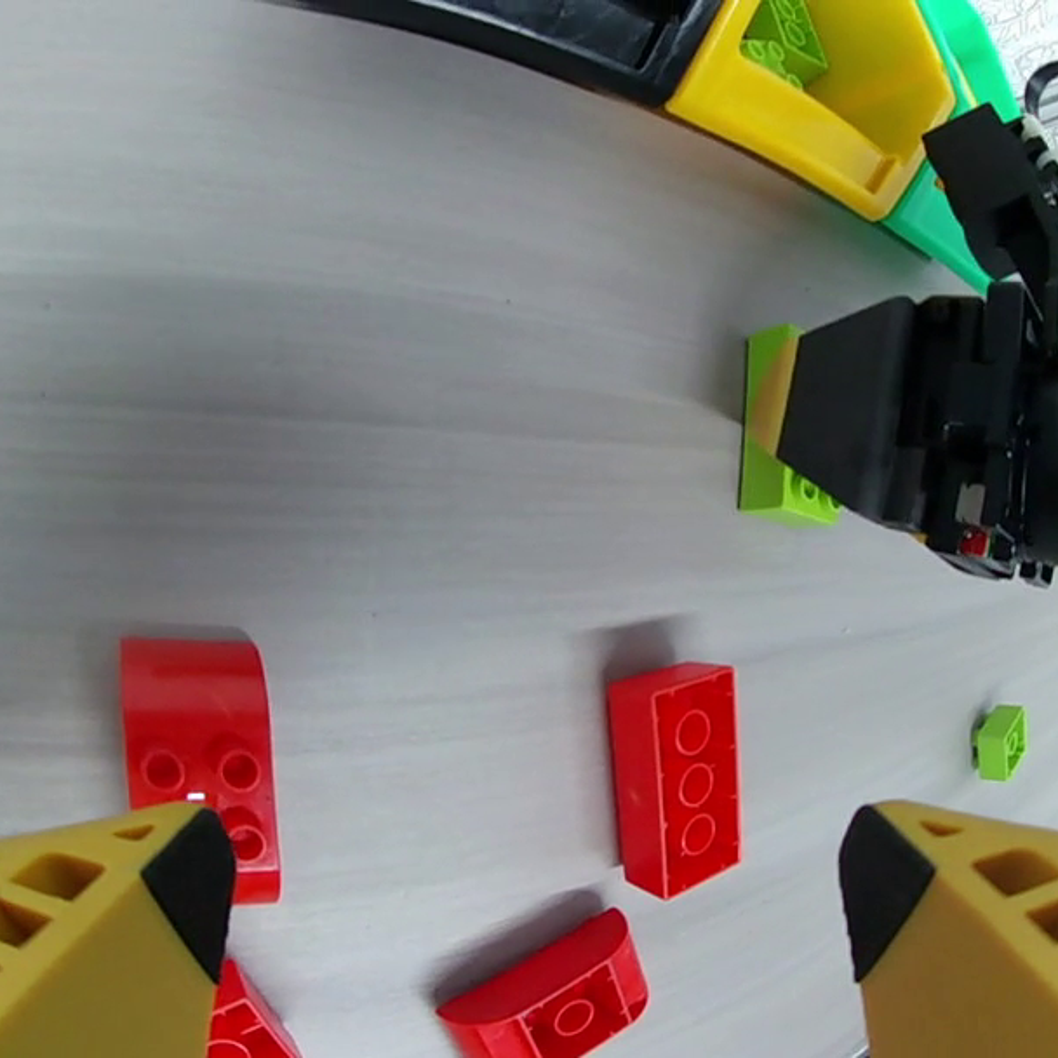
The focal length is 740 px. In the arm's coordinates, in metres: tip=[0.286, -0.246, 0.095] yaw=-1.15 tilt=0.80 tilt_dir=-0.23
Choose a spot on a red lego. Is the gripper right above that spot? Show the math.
Red lego: pixel (672, 714)
Spot straight below the gripper: (328, 759)
Gap right in the picture ~ 0.088 m
Gap up in the picture ~ 0.008 m
Picture right, in the arm's axes = (cos(yaw), sin(yaw)) = (cos(-1.15), sin(-1.15)) = (0.408, -0.913)
Picture up, in the arm's axes = (-sin(yaw), cos(yaw)) = (0.913, 0.408)
Move = gap right * picture right + gap up * picture up = 0.088 * (0.408, -0.913) + 0.008 * (0.913, 0.408) = (0.043, -0.077) m
Target = tip + move = (0.286, -0.246) + (0.043, -0.077) = (0.329, -0.323) m
Distance to move = sqrt(0.043**2 + (-0.077)**2) = 0.088 m
Lined up (within 0.02 m)? 0.088 >= 0.02, so no
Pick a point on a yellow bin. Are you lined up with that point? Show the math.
Yellow bin: pixel (850, 129)
Spot straight below the gripper: (328, 759)
Gap right in the picture ~ 0.158 m
Gap up in the picture ~ 0.206 m
Picture right, in the arm's axes = (cos(yaw), sin(yaw)) = (cos(-1.15), sin(-1.15)) = (0.408, -0.913)
Picture up, in the arm's axes = (-sin(yaw), cos(yaw)) = (0.913, 0.408)
Move = gap right * picture right + gap up * picture up = 0.158 * (0.408, -0.913) + 0.206 * (0.913, 0.408) = (0.253, -0.060) m
Target = tip + move = (0.286, -0.246) + (0.253, -0.060) = (0.539, -0.306) m
Distance to move = sqrt(0.253**2 + (-0.060)**2) = 0.260 m
Lined up (within 0.02 m)? 0.260 >= 0.02, so no
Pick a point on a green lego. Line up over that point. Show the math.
Green lego: pixel (1001, 736)
Spot straight below the gripper: (328, 759)
Gap right in the picture ~ 0.350 m
Gap up in the picture ~ -0.043 m (as if seen from straight overhead; perspective puts the point's pixel above the landing spot)
Picture right, in the arm's axes = (cos(yaw), sin(yaw)) = (cos(-1.15), sin(-1.15)) = (0.408, -0.913)
Picture up, in the arm's axes = (-sin(yaw), cos(yaw)) = (0.913, 0.408)
Move = gap right * picture right + gap up * picture up = 0.350 * (0.408, -0.913) + (-0.043) * (0.913, 0.408) = (0.104, -0.337) m
Target = tip + move = (0.286, -0.246) + (0.104, -0.337) = (0.390, -0.583) m
Distance to move = sqrt(0.104**2 + (-0.337)**2) = 0.353 m
Lined up before moving (within 0.02 m)? 0.353 >= 0.02, so no
